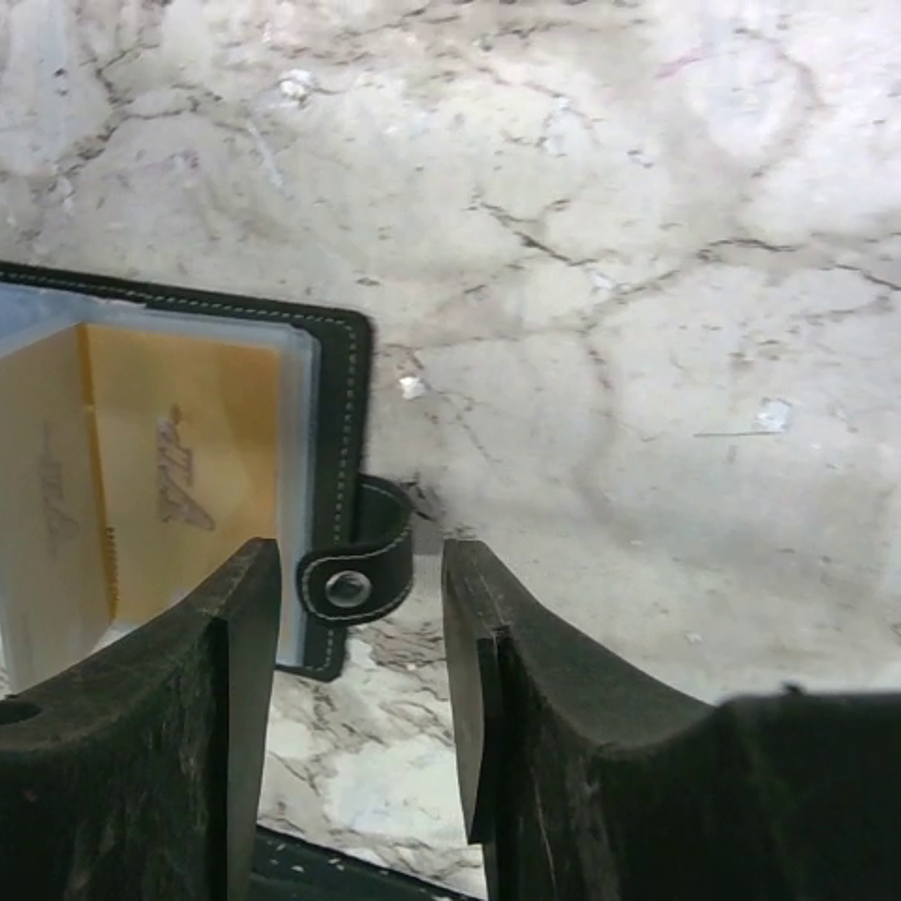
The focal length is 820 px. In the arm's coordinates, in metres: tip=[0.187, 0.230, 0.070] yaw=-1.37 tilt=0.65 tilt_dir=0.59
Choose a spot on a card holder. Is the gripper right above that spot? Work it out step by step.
Card holder: pixel (346, 385)
Going straight down, the gripper lands at: (434, 466)
Offset right in the picture ≈ -0.020 m
Offset up in the picture ≈ 0.020 m
Picture right, in the arm's axes = (cos(yaw), sin(yaw)) = (cos(-1.37), sin(-1.37)) = (0.199, -0.980)
Picture up, in the arm's axes = (-sin(yaw), cos(yaw)) = (0.980, 0.199)
Move = offset right * picture right + offset up * picture up = -0.020 * (0.199, -0.980) + 0.020 * (0.980, 0.199) = (0.016, 0.024) m
Target = tip + move = (0.187, 0.230) + (0.016, 0.024) = (0.203, 0.254) m
Length of the move = sqrt(0.016^2 + 0.024^2) = 0.029 m
Lined up (within 0.02 m)? 0.029 >= 0.02, so no
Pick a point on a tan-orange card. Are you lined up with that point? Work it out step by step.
Tan-orange card: pixel (231, 404)
Going straight down, the gripper lands at: (434, 466)
Offset right in the picture ≈ -0.049 m
Offset up in the picture ≈ 0.015 m
Picture right, in the arm's axes = (cos(yaw), sin(yaw)) = (cos(-1.37), sin(-1.37)) = (0.199, -0.980)
Picture up, in the arm's axes = (-sin(yaw), cos(yaw)) = (0.980, 0.199)
Move = offset right * picture right + offset up * picture up = -0.049 * (0.199, -0.980) + 0.015 * (0.980, 0.199) = (0.005, 0.051) m
Target = tip + move = (0.187, 0.230) + (0.005, 0.051) = (0.192, 0.281) m
Length of the move = sqrt(0.005^2 + 0.051^2) = 0.051 m
Lined up (within 0.02 m)? 0.051 >= 0.02, so no
